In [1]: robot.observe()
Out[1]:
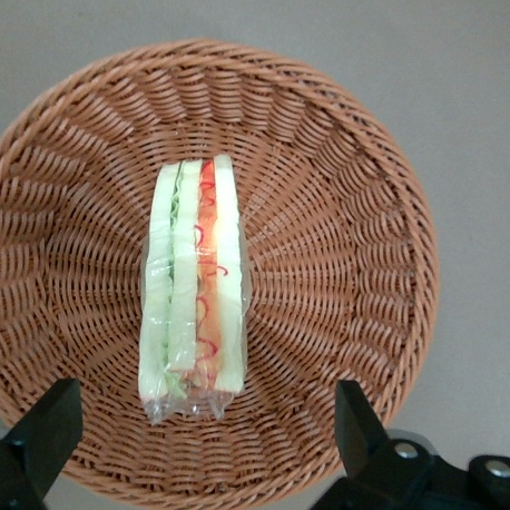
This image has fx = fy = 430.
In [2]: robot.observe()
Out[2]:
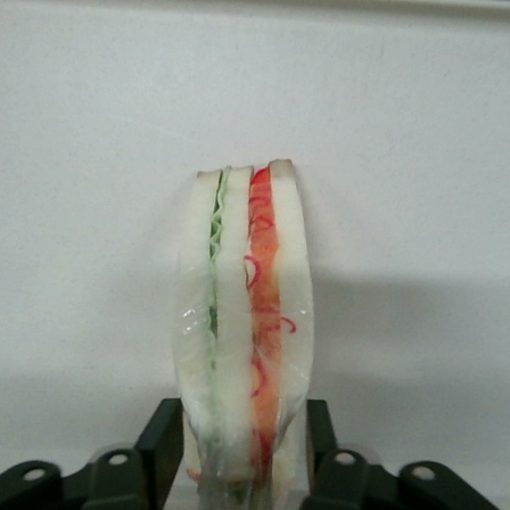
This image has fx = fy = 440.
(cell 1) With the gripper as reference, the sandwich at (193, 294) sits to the left.
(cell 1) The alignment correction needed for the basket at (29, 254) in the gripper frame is 0.130 metres to the left and 0.027 metres up.
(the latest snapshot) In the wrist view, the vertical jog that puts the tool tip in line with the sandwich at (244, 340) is 0.034 metres up.
